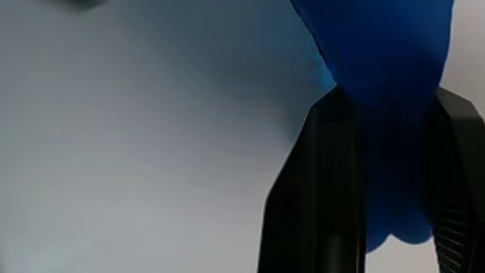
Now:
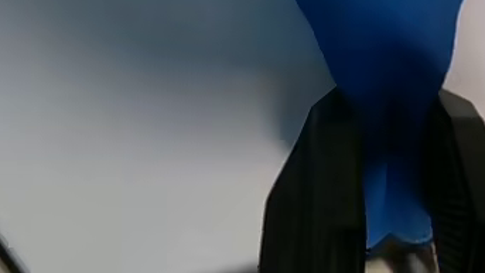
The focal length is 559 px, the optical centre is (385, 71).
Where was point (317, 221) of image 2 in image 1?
on the gripper
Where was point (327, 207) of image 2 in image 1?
on the gripper
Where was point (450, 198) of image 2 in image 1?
on the gripper
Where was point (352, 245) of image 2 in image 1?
on the gripper
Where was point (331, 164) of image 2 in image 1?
on the gripper
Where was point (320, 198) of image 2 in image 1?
on the gripper
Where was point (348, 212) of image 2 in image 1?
on the gripper
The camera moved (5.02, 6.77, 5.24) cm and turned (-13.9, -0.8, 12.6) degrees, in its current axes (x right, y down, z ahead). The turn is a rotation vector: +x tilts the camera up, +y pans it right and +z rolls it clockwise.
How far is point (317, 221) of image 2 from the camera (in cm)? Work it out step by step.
In image 1: it moves with the camera, so can't triangulate
Depth ~ 8.3 cm
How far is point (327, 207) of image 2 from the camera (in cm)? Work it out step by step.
In image 1: it moves with the camera, so can't triangulate
Depth ~ 8.6 cm
